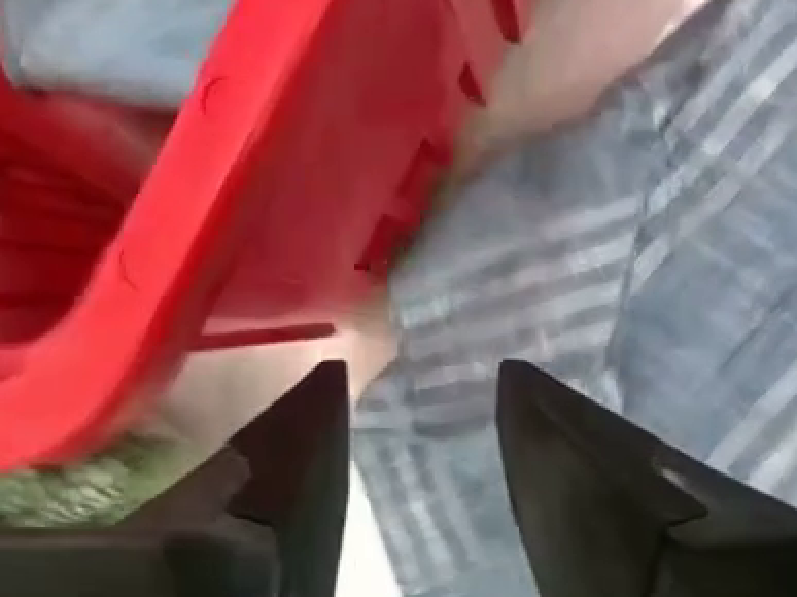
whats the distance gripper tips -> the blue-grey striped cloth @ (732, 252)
228 mm
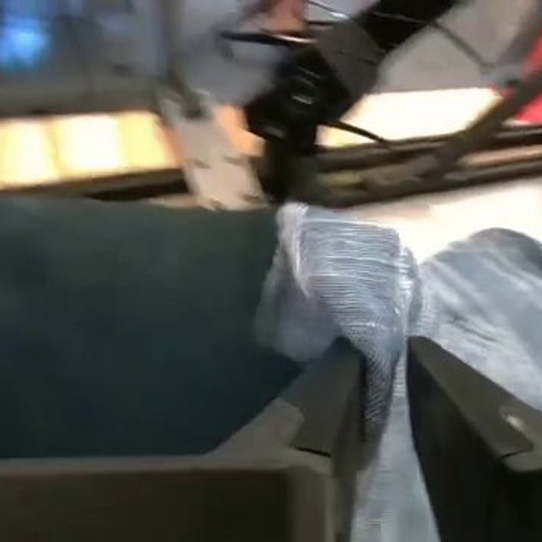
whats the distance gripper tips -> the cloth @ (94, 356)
196 mm
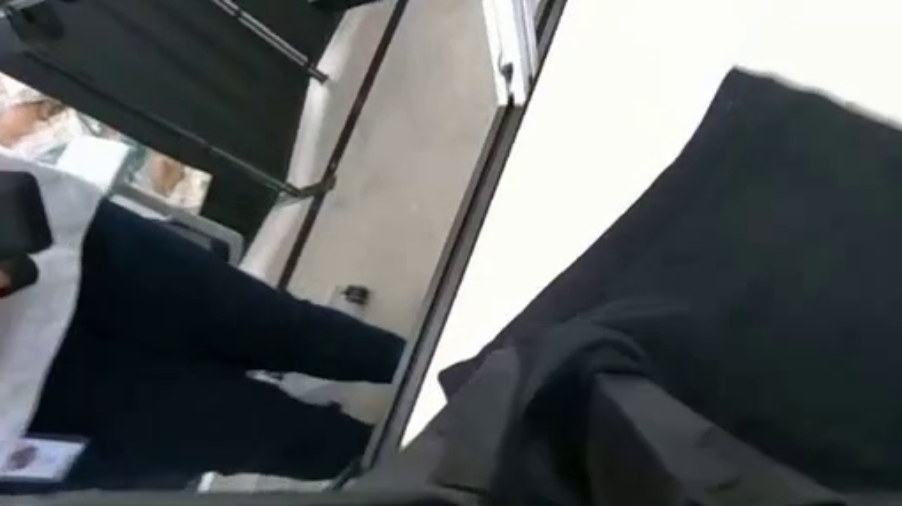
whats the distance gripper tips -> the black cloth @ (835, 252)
142 mm
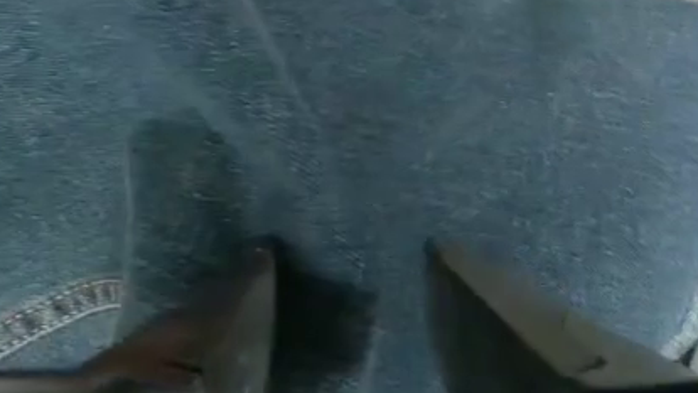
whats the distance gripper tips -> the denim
59 mm
